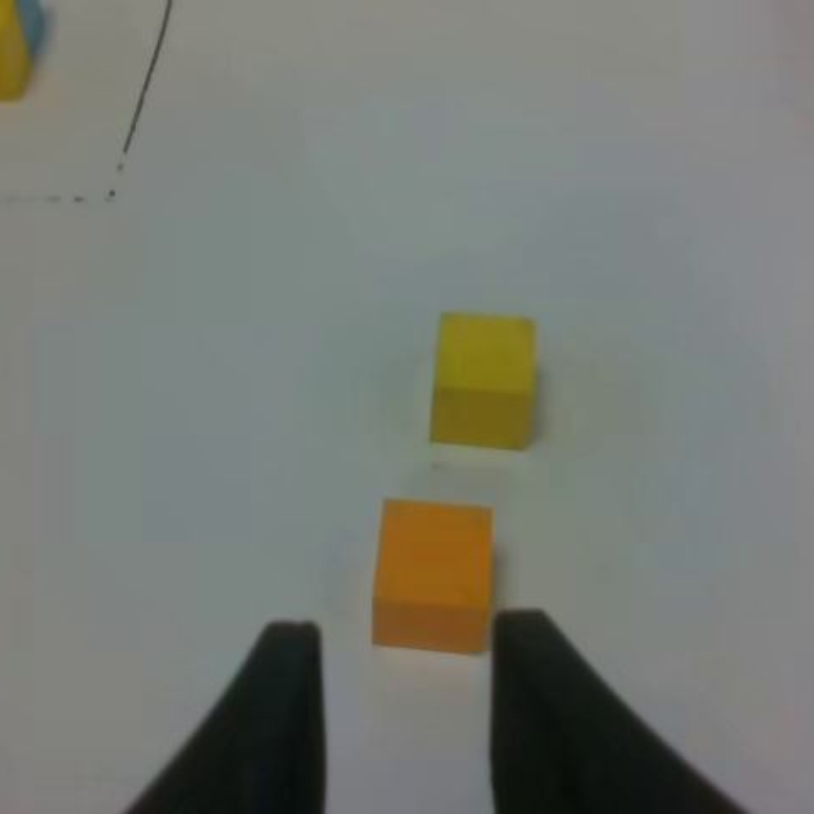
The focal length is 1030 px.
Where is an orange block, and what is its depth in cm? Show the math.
Position in the image: (434, 575)
Opposite edges: (427, 650), (440, 503)
Size in the image = √((440 - 427)² + (650 - 503)²) = 148 px
Actual size ≈ 5.4 cm
Distance from the camera = focal length · actual size / size in the image = 1030 · 5.4 / 148 = 37.6 cm
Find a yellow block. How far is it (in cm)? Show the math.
Position in the image: (484, 379)
Opposite edges: (479, 447), (490, 313)
Size in the image = √((490 - 479)² + (447 - 313)²) = 134 px
Actual size ≈ 5.6 cm
Distance from the camera = focal length · actual size / size in the image = 1030 · 5.6 / 134 = 43.0 cm
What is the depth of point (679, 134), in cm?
57.2
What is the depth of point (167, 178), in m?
0.552
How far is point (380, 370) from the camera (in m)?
0.468
